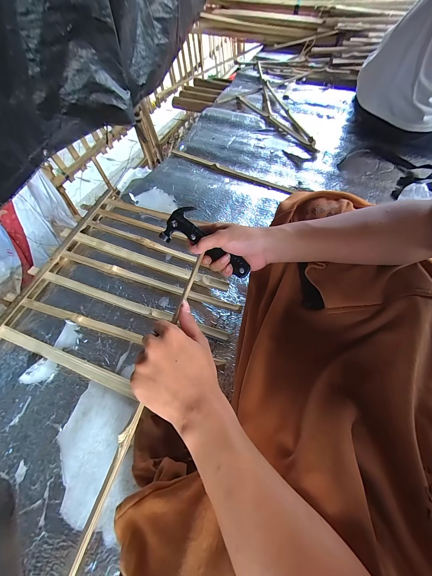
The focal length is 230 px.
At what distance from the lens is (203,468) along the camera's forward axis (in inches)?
8.39

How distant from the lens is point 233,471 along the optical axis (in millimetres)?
202

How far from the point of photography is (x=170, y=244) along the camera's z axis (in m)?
0.621

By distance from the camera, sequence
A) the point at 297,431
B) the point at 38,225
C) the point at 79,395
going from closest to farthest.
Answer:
the point at 297,431
the point at 79,395
the point at 38,225

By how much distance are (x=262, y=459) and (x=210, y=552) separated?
0.278 ft

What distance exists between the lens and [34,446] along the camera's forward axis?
0.397m

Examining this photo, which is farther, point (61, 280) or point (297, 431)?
point (61, 280)

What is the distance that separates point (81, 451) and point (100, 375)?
0.121m

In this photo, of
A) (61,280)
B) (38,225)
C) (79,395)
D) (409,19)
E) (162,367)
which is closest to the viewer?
(162,367)

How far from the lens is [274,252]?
0.357 meters

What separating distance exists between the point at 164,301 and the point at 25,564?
0.439 m

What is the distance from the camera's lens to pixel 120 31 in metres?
0.889

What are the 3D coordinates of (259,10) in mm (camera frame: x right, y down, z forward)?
(235, -1488, 1259)

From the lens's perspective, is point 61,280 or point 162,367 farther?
point 61,280

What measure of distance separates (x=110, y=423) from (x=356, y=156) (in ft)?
3.375

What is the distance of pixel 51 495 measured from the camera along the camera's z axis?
362 mm

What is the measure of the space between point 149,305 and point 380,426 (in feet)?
1.475

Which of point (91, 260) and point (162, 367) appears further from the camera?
point (91, 260)

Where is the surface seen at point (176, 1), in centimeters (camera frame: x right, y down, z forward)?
(-16.3, -119.6, 97.8)

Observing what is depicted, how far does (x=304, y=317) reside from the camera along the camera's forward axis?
0.361 m

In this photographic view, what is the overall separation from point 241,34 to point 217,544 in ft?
6.491

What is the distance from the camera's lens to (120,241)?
63.5cm

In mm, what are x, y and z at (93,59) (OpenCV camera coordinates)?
(-444, -834, 855)
